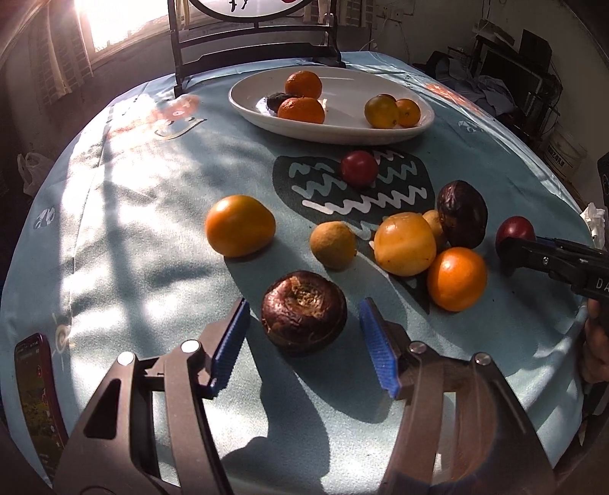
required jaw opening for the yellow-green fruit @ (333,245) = 0.028m
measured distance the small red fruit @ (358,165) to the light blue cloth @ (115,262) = 0.202m
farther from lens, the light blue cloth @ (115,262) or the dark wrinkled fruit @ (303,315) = The light blue cloth
